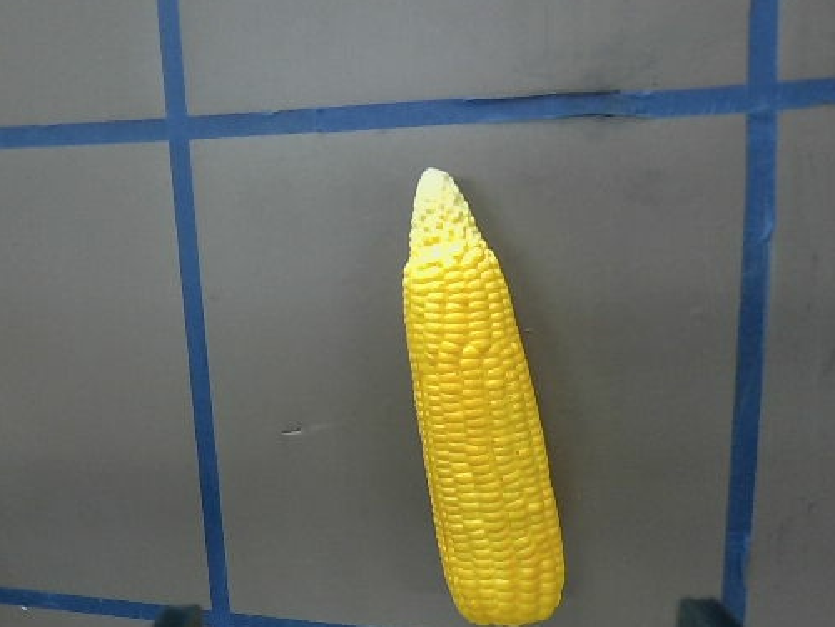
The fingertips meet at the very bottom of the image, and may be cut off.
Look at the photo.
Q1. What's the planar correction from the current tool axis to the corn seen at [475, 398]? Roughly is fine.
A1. Right 3 centimeters, then up 2 centimeters.

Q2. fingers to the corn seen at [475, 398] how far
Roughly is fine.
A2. 14 centimeters.

